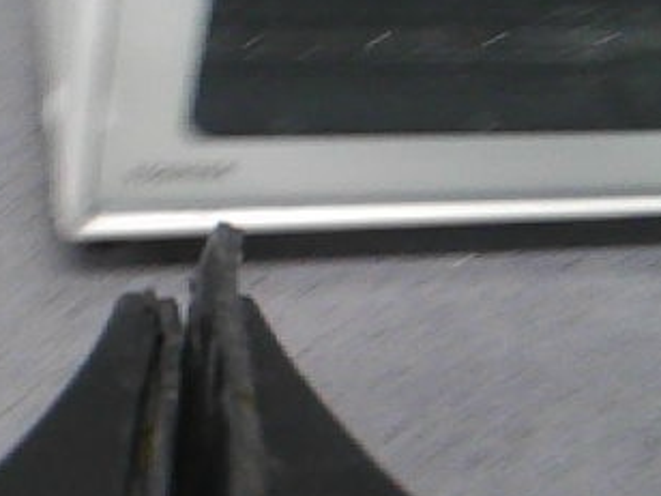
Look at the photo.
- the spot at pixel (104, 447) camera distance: 0.085 metres.
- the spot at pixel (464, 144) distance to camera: 0.430 metres.
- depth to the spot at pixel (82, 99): 0.361 metres.
